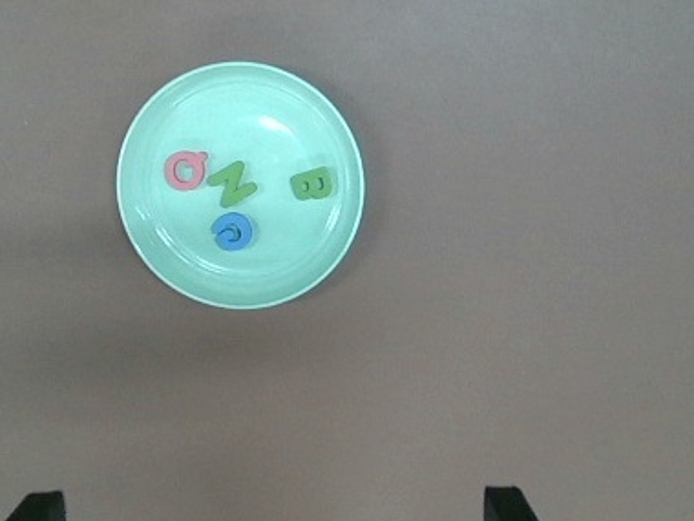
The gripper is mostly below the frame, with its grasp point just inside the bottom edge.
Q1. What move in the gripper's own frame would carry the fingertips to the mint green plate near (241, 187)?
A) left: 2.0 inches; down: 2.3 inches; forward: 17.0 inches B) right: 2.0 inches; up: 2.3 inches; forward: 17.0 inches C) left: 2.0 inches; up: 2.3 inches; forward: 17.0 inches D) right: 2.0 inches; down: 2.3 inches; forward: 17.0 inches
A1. C) left: 2.0 inches; up: 2.3 inches; forward: 17.0 inches

